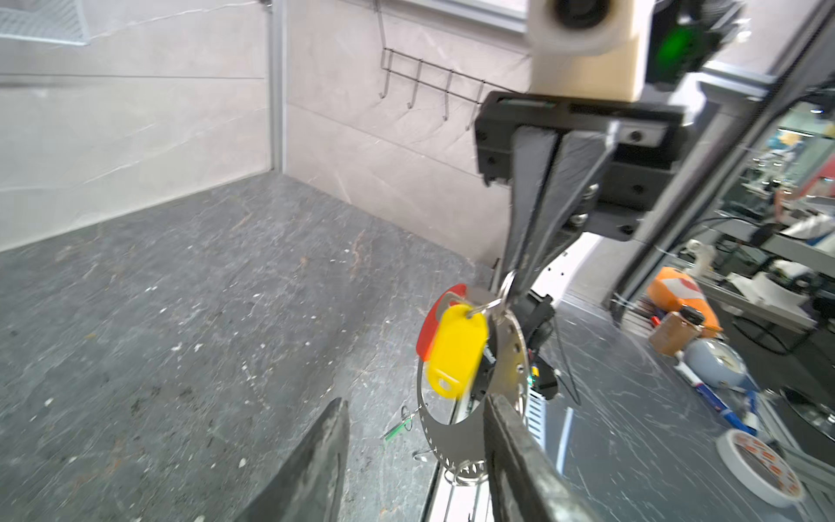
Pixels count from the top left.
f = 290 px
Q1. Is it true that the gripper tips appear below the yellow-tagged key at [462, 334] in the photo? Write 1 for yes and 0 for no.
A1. 1

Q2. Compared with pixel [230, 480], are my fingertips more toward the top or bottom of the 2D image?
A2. top

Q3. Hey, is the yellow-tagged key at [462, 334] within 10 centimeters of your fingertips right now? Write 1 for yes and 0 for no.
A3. 1

